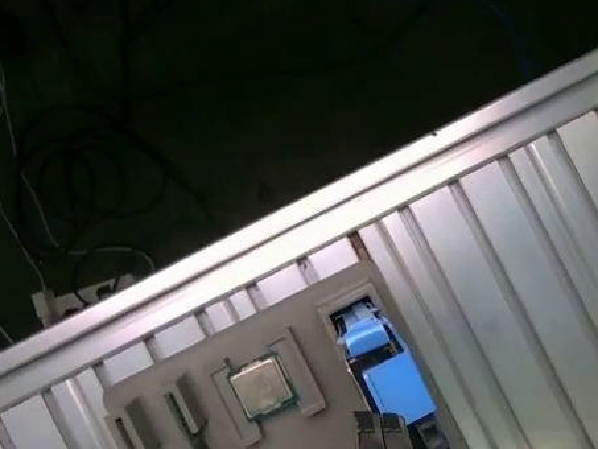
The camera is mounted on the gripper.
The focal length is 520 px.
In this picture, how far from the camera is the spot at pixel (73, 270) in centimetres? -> 124 cm
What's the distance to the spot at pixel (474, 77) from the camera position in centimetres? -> 120 cm
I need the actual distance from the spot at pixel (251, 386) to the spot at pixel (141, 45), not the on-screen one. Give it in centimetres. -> 109 cm
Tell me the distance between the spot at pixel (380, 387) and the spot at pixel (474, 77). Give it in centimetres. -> 114 cm
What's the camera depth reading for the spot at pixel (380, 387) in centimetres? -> 20 cm
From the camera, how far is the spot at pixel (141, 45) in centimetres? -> 125 cm
